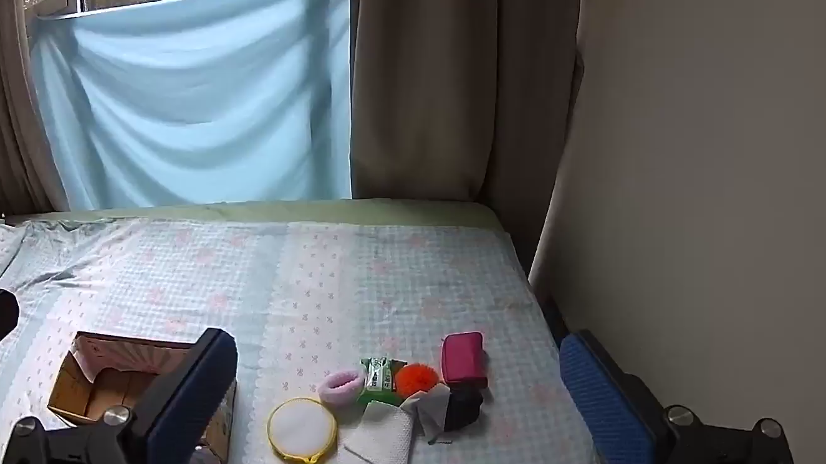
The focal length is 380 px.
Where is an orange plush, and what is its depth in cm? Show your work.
Pixel: (414, 379)
Opposite edges: (394, 385), (436, 371)
Apparent size = √((436 − 394)² + (385 − 371)²) = 44 px
Real size ≈ 6.7 cm
Distance = focal length × real size ÷ apparent size = 380 × 6.7 ÷ 44 = 57.9 cm
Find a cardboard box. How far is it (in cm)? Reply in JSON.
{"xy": [106, 370], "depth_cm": 53.9}
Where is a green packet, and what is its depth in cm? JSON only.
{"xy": [379, 370], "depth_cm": 56.9}
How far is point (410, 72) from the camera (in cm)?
86.2
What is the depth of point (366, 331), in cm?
69.3
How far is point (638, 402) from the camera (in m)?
0.073
